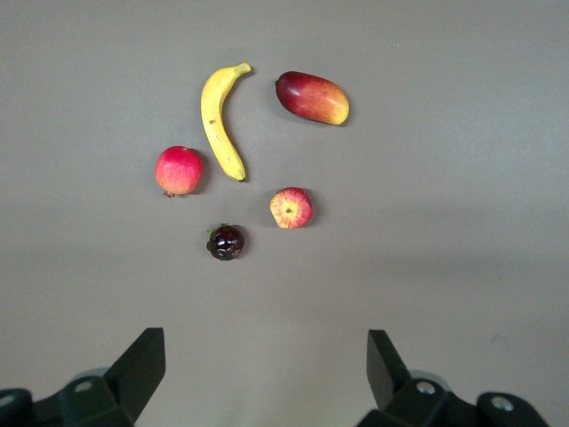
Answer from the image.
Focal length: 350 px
<question>To start with the leftmost of the two items in the image, which should the arm pick up, the red-and-yellow mango-like fruit at x=312, y=98 or the larger pink-red round fruit at x=178, y=170?</question>
<answer>the larger pink-red round fruit</answer>
<question>After rotating the picture half a turn, is the larger pink-red round fruit at x=178, y=170 on the right or left of the red-and-yellow mango-like fruit at x=312, y=98?</question>
<answer>right</answer>
<question>With y measured upward from the image's bottom edge, which of the small dark fruit at x=227, y=241 or the larger pink-red round fruit at x=178, y=170 comes first when sorting by y descending?</question>
<answer>the larger pink-red round fruit</answer>
<question>Suppose the small dark fruit at x=227, y=241 was the goal and the gripper had been traveling to the right as the camera sees it. Has it stopped short or overshot?</question>
<answer>overshot</answer>
